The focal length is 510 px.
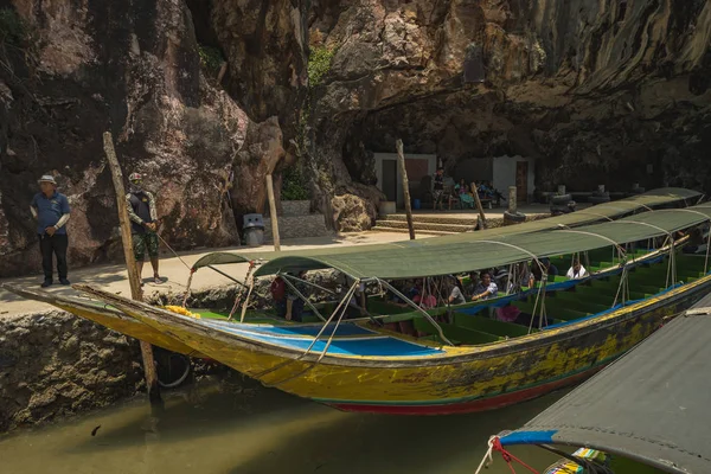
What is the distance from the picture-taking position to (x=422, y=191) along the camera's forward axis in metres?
21.1

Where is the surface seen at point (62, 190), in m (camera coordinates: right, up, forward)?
(-5.38, 0.86, 9.45)

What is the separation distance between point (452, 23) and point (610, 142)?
12.5 meters

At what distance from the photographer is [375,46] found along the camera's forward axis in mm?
15383

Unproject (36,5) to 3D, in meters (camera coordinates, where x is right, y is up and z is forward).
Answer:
(-5.83, 4.23, 9.40)

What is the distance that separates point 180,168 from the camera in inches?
433

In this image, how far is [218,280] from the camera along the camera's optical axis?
8531 mm

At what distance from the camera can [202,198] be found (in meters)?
11.4

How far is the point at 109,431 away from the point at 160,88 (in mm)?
7261

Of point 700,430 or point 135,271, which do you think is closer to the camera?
point 700,430

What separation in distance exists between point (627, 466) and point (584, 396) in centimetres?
115

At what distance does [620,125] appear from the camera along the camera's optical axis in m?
22.5

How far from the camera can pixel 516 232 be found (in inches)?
322

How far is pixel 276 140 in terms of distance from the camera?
44.0ft

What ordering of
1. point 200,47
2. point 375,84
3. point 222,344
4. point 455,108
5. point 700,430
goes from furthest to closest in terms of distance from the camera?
point 455,108 > point 375,84 > point 200,47 > point 222,344 > point 700,430

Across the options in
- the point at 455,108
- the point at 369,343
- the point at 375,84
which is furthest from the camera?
the point at 455,108

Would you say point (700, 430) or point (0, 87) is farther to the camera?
point (0, 87)

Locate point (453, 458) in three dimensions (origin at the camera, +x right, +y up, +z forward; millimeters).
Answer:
(1100, -2487, 5793)

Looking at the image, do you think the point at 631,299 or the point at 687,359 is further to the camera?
the point at 631,299

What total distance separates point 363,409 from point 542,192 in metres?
20.4

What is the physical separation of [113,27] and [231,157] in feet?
11.4

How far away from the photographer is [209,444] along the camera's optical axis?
6152 millimetres

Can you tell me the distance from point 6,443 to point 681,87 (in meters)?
23.1
